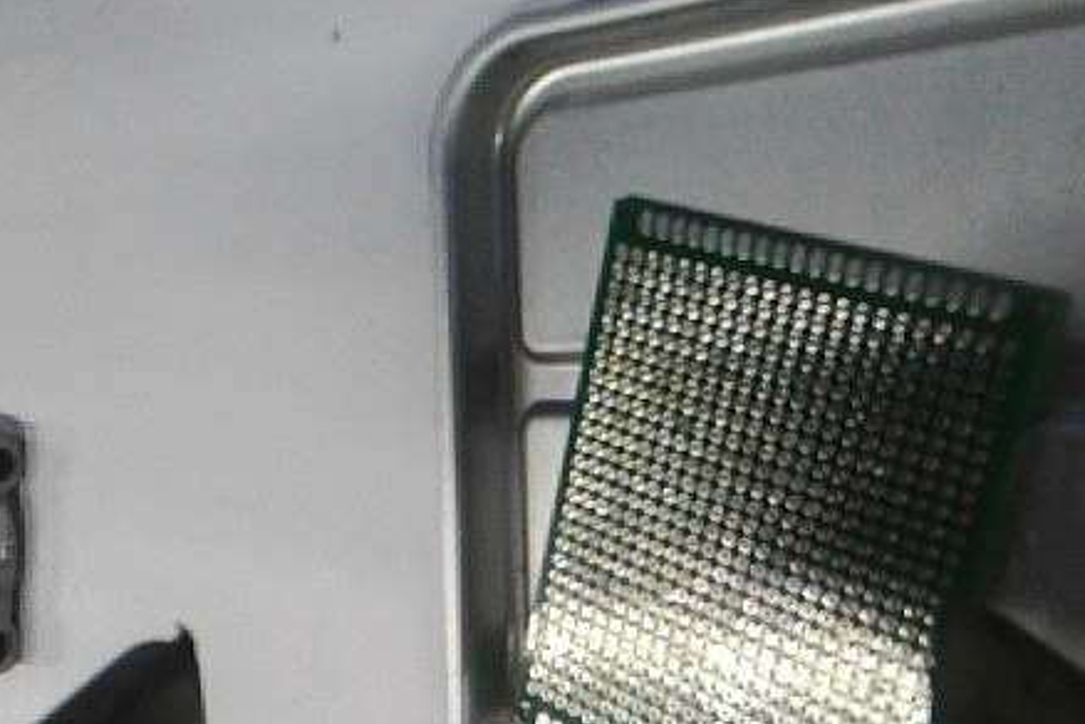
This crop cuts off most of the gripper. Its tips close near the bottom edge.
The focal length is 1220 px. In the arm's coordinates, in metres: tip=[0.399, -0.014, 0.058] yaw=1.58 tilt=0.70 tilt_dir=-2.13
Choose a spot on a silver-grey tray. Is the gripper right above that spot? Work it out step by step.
Silver-grey tray: at (1076, 88)
Going straight down, the gripper lands at: (790, 629)
Error right in the picture ≈ 0.036 m
Error up in the picture ≈ 0.063 m
Picture right, in the arm's axes = (cos(yaw), sin(yaw)) = (cos(1.58), sin(1.58)) = (-0.009, 1.000)
Picture up, in the arm's axes = (-sin(yaw), cos(yaw)) = (-1.000, -0.009)
Move = error right × picture right + error up × picture up = 0.036 × (-0.009, 1.000) + 0.063 × (-1.000, -0.009) = (-0.063, 0.035) m
New position = tip + move = (0.399, -0.014) + (-0.063, 0.035) = (0.336, 0.021) m
Distance to move = √((-0.063)² + 0.035²) = 0.072 m
Lined up (within 0.02 m)? 0.072 ≥ 0.02, so no
